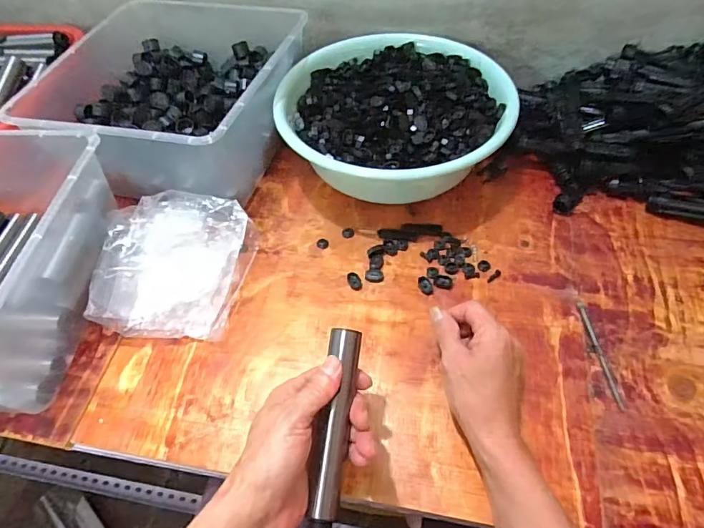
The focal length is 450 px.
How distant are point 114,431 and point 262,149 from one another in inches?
15.26

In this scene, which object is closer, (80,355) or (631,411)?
(631,411)

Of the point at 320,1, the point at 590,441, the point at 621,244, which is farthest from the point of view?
the point at 320,1

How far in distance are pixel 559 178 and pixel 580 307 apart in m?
0.185

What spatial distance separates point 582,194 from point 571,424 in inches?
12.00

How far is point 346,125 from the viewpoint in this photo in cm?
59.2

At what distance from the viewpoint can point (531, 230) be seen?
0.554 metres

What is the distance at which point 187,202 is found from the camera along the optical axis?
54.7 cm

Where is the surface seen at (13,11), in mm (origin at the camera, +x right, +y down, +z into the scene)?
(-578, -430, 765)

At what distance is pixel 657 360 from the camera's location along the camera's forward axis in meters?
0.451

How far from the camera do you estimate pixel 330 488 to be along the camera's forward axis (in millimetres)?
342

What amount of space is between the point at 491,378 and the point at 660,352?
0.671 feet

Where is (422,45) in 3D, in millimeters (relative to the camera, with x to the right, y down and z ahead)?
(102, -316, 648)

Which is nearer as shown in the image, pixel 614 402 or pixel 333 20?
pixel 614 402

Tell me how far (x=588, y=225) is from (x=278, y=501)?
47.2cm

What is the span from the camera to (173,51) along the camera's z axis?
0.711m

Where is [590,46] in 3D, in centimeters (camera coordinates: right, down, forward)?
(33.9, -30.9, 63.7)

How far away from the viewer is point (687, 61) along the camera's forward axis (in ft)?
1.886

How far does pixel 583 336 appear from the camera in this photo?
0.473m

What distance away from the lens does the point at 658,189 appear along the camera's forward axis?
0.547 meters

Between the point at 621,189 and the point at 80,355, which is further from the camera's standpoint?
the point at 621,189

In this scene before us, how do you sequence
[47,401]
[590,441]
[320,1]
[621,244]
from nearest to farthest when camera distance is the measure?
[590,441] → [47,401] → [621,244] → [320,1]

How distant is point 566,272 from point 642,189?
15.7cm
